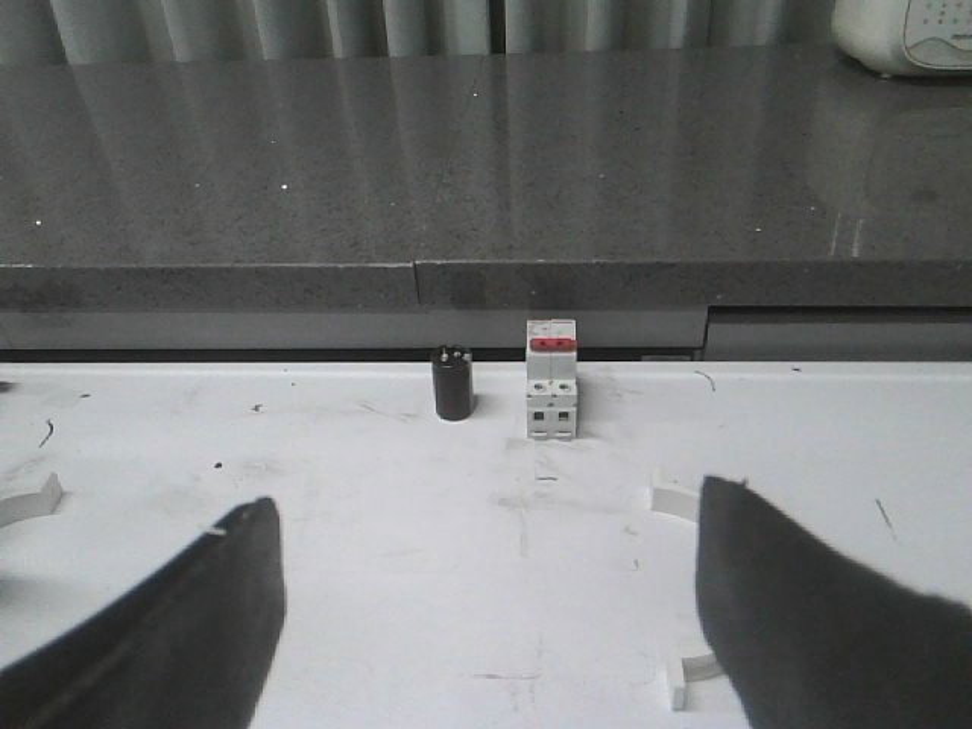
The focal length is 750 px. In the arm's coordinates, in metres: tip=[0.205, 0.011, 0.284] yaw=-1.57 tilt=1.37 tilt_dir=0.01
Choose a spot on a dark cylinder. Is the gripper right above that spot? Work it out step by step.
Dark cylinder: pixel (450, 360)
Where the gripper would land: below the picture
Error right in the picture ≈ -0.040 m
Error up in the picture ≈ 0.371 m
Picture right, in the arm's axes = (cos(yaw), sin(yaw)) = (cos(-1.57), sin(-1.57)) = (0.001, -1.000)
Picture up, in the arm's axes = (-sin(yaw), cos(yaw)) = (1.000, 0.001)
Move = error right × picture right + error up × picture up = -0.040 × (0.001, -1.000) + 0.371 × (1.000, 0.001) = (0.371, 0.040) m
Goal = tip + move = (0.205, 0.011) + (0.371, 0.040) = (0.576, 0.051) m
Length of the move = √(0.371² + 0.040²) = 0.373 m
Lined up (within 0.02 m)? 0.373 ≥ 0.02, so no
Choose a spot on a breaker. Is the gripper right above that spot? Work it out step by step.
Breaker: pixel (552, 340)
Where the gripper would land: below the picture
Error right in the picture ≈ 0.033 m
Error up in the picture ≈ 0.358 m
Picture right, in the arm's axes = (cos(yaw), sin(yaw)) = (cos(-1.57), sin(-1.57)) = (0.001, -1.000)
Picture up, in the arm's axes = (-sin(yaw), cos(yaw)) = (1.000, 0.001)
Move = error right × picture right + error up × picture up = 0.033 × (0.001, -1.000) + 0.358 × (1.000, 0.001) = (0.358, -0.033) m
Goal = tip + move = (0.205, 0.011) + (0.358, -0.033) = (0.563, -0.022) m
Length of the move = √(0.358² + (-0.033)²) = 0.360 m
Lined up (within 0.02 m)? 0.360 ≥ 0.02, so no
